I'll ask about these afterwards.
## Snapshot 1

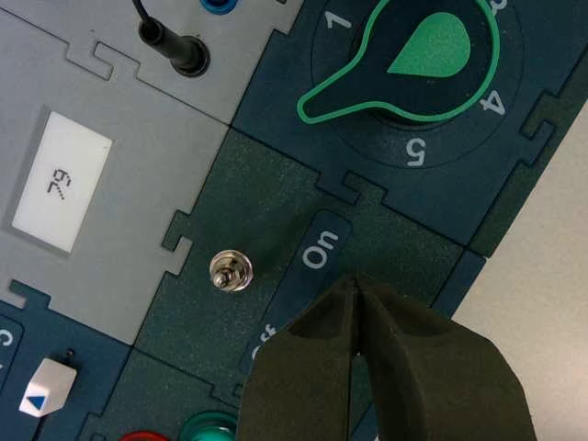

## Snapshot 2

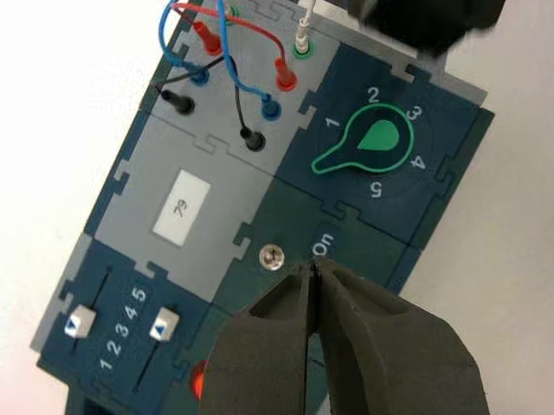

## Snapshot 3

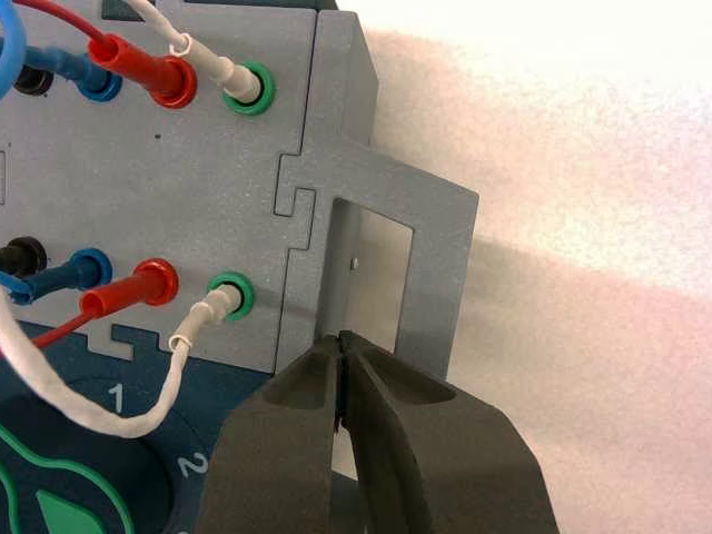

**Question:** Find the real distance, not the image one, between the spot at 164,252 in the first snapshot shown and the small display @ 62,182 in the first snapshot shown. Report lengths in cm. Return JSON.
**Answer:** {"estimate_cm": 4.7}

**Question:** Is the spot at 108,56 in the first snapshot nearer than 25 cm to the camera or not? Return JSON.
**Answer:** {"estimate": true}

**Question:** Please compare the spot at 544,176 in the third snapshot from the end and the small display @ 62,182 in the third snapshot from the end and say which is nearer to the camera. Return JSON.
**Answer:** {"estimate": "small display @ 62,182 in the third snapshot from the end"}

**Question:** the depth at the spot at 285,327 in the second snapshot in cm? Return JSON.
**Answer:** {"estimate_cm": 8.4}

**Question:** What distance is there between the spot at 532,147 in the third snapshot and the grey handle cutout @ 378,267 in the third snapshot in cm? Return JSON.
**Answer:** {"estimate_cm": 8.0}

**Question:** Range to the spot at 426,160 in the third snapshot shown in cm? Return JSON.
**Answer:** {"estimate_cm": 20.5}

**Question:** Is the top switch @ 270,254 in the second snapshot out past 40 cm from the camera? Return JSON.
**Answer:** {"estimate": false}

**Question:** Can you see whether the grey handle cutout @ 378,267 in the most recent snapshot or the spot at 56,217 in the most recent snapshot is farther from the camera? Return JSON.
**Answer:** {"estimate": "grey handle cutout @ 378,267 in the most recent snapshot"}

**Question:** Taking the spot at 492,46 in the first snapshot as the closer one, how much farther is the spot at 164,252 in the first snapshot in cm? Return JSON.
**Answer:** {"estimate_cm": 4.7}

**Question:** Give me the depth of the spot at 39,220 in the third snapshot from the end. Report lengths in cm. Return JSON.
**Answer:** {"estimate_cm": 16.5}

